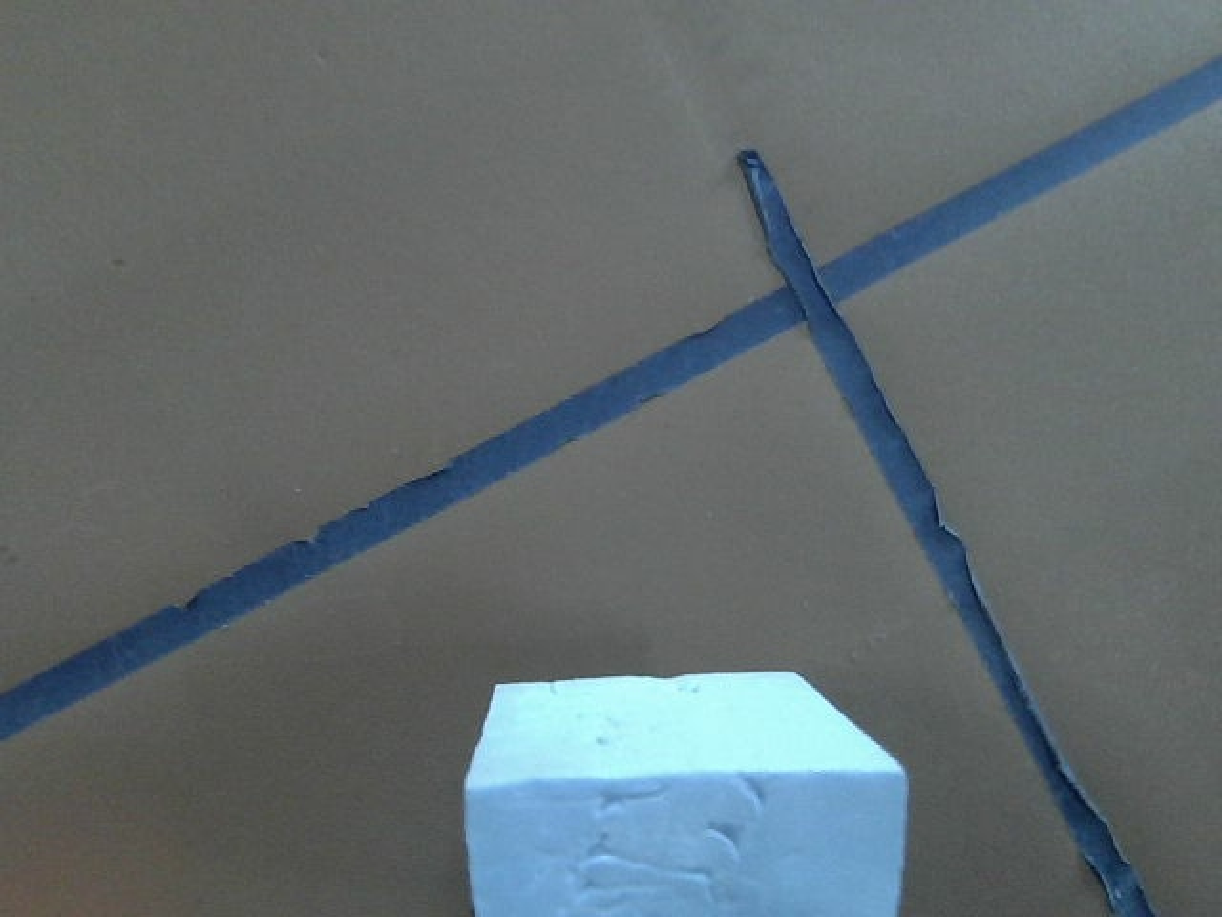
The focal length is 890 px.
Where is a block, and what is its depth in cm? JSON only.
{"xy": [694, 793], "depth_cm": 13.1}
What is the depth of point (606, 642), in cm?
21.1
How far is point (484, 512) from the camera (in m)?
0.210
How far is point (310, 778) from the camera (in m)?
0.205
